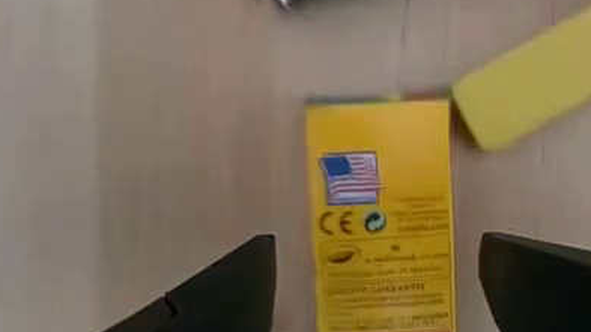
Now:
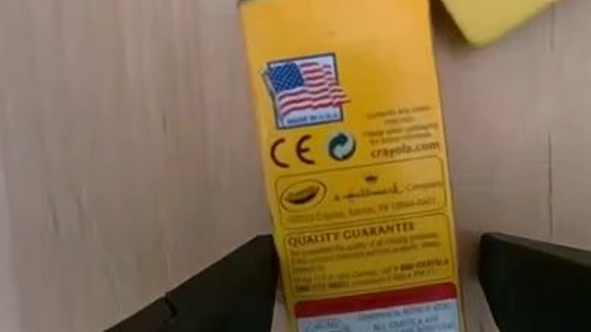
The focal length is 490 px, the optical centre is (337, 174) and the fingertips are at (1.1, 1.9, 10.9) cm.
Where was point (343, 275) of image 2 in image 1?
[367, 321]
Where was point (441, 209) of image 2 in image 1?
[446, 274]
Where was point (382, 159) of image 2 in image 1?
[405, 234]
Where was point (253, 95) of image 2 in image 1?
[310, 177]
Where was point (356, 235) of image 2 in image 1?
[380, 290]
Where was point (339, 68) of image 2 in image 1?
[378, 163]
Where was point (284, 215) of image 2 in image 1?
[326, 271]
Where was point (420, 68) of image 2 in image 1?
[439, 168]
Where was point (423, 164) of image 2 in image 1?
[435, 239]
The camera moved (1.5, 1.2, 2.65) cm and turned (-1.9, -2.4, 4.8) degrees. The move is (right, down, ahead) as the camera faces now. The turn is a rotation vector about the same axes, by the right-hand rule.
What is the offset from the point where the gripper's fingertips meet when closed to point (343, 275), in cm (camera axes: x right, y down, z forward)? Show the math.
Same point in image 1: (367, 321)
Lens distortion: small
Corrected for the turn = (367, 321) rotated by (1.9, 2.4, -4.8) degrees = (399, 300)
Parallax in x = 399 - 343 = 56 px
Pixels from centre = 399 - 337 = 62 px
Depth = (focal length * move right - pixels from centre * move ahead) / parallax = (490 * 1.5 - 62 * 2.65) / 56 = (735 - 164.3) / 56 = 570.7 / 56 = 10.2 cm
Right of the camera = (x - centre x) * depth / focal length = (343 - 337) * 10.2 / 490 = 0.1 cm
Down from the camera = (y - centre y) * depth / focal length = (275 - 174) * 10.2 / 490 = 2.1 cm
From the fingertips = (right, down, depth) - fingertips = (0.1, 2.1, 10.2) - (1.1, 1.9, 10.9) = (-1.0, 0.2, -0.7) cm
Between the fingers? yes
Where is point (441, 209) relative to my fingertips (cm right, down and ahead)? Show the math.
Same point in image 1: (446, 274)
Lens distortion: small
Corrected for the turn = (446, 274) rotated by (1.9, 2.4, -4.8) degrees = (474, 248)
Parallax in y = 248 - 209 = 39 px
Pixels from centre = 248 - 174 = 74 px
Depth = (focal length * move down - pixels from centre * move ahead) / parallax = (490 * 1.2 - 74 * 2.65) / 39 = (588 - 196.1) / 39 = 391.9 / 39 = 10.0 cm
Right of the camera = (x - centre x) * depth / focal length = (441 - 337) * 10.0 / 490 = 2.1 cm
Down from the camera = (y - centre y) * depth / focal length = (209 - 174) * 10.0 / 490 = 0.7 cm
From the fingertips = (right, down, depth) - fingertips = (2.1, 0.7, 10.0) - (1.1, 1.9, 10.9) = (1.0, -1.2, -0.9) cm
Between the fingers? maybe
